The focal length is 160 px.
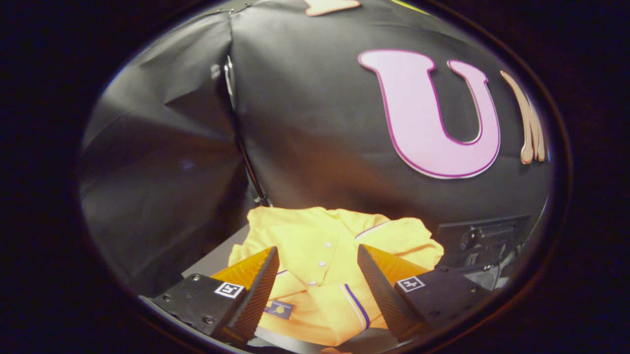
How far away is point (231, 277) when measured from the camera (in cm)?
7.7

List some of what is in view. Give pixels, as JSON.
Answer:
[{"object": "yellow polo shirt", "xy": [315, 246]}]

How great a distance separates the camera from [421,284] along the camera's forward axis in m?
0.055

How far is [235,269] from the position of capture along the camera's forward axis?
0.089 meters

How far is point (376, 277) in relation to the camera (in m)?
0.085

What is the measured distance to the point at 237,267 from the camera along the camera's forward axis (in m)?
0.093

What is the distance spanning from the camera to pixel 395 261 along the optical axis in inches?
3.94

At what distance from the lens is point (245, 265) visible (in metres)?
0.098

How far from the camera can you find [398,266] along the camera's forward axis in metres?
0.090
